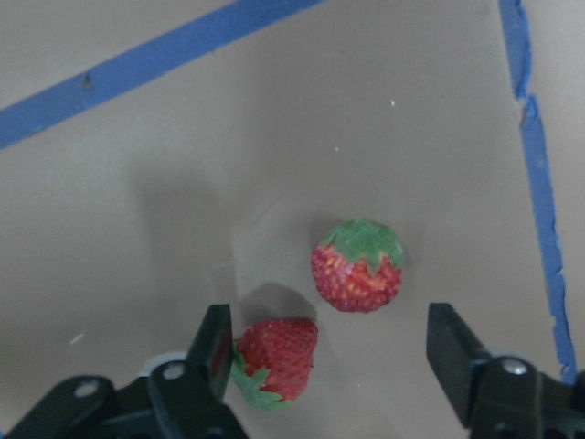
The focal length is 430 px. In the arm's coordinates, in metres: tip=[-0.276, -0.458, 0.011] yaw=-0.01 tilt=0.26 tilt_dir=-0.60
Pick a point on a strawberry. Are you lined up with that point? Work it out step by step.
Strawberry: at (356, 262)
Going straight down, the gripper lands at: (320, 302)
Error right in the image ≈ 0.005 m
Error up in the image ≈ 0.029 m
Image right, in the arm's axes = (cos(yaw), sin(yaw)) = (cos(-0.01), sin(-0.01)) = (1.000, -0.010)
Image up, in the arm's axes = (-sin(yaw), cos(yaw)) = (0.010, 1.000)
Move = error right · image right + error up · image up = 0.005 · (1.000, -0.010) + 0.029 · (0.010, 1.000) = (0.005, 0.029) m
Goal = tip + move = (-0.276, -0.458) + (0.005, 0.029) = (-0.271, -0.429) m
Distance to move = √(0.005² + 0.029²) = 0.029 m
Lined up (within 0.02 m)? 0.029 ≥ 0.02, so no
